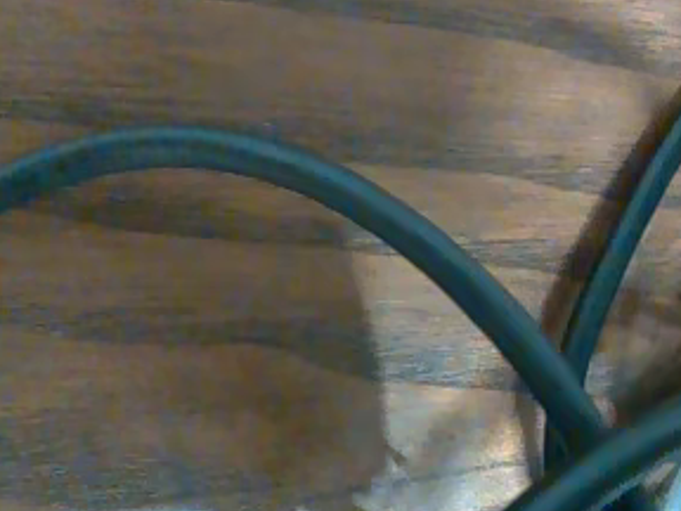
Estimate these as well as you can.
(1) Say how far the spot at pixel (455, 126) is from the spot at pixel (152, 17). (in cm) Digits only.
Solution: 4.0
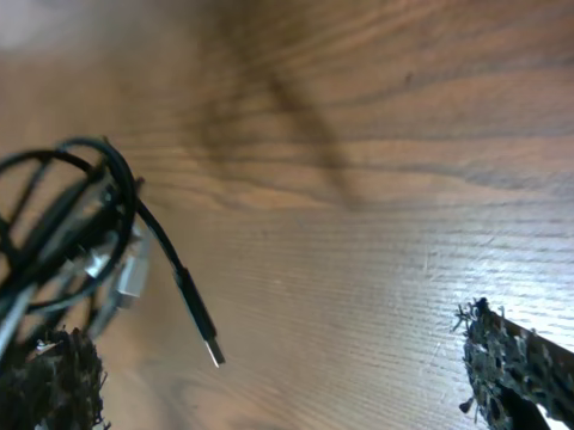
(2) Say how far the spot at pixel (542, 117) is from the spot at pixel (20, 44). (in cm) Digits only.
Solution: 58.3
